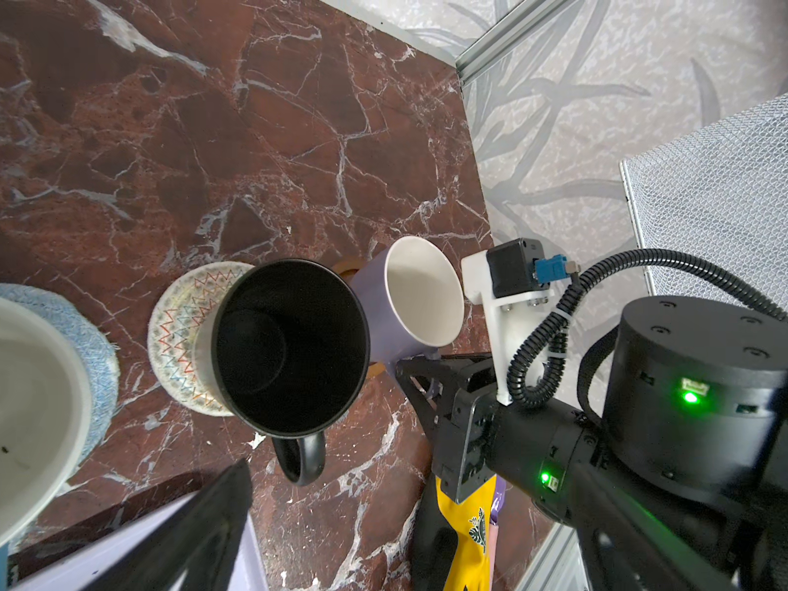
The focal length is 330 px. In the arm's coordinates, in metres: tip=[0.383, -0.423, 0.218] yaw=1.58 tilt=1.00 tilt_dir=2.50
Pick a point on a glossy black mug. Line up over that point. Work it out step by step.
Glossy black mug: at (290, 347)
Spot straight below the gripper: (211, 431)
Error right in the picture ≈ 0.043 m
Error up in the picture ≈ 0.056 m
Picture right, in the arm's axes = (cos(yaw), sin(yaw)) = (cos(1.58), sin(1.58)) = (-0.009, 1.000)
Picture up, in the arm's axes = (-sin(yaw), cos(yaw)) = (-1.000, -0.009)
Move = error right * picture right + error up * picture up = 0.043 * (-0.009, 1.000) + 0.056 * (-1.000, -0.009) = (-0.056, 0.042) m
Target = tip + move = (0.383, -0.423) + (-0.056, 0.042) = (0.327, -0.381) m
Distance to move = sqrt((-0.056)^2 + 0.042^2) = 0.070 m
Lined up to begin with (within 0.02 m)? 0.070 >= 0.02, so no
